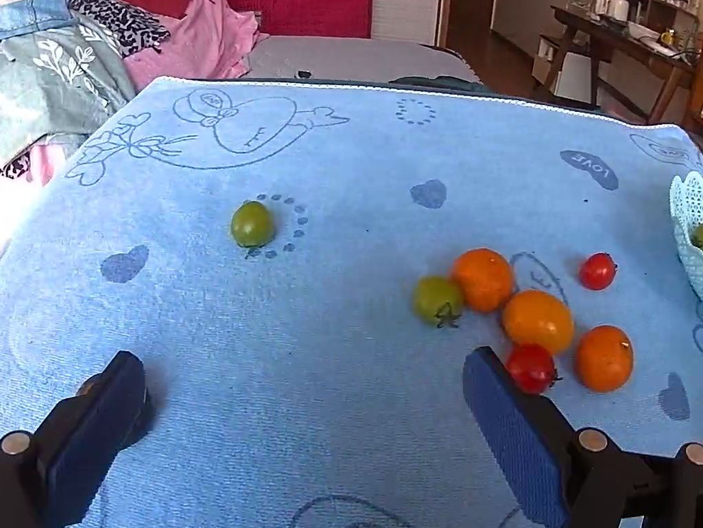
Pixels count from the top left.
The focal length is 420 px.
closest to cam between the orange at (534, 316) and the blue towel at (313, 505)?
The blue towel, it seems.
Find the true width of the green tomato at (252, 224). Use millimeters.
29 mm wide.
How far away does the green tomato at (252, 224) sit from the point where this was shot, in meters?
Somewhere near 0.268 m.
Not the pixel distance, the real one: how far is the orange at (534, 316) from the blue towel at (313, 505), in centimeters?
Roughly 15.0 cm in a straight line.
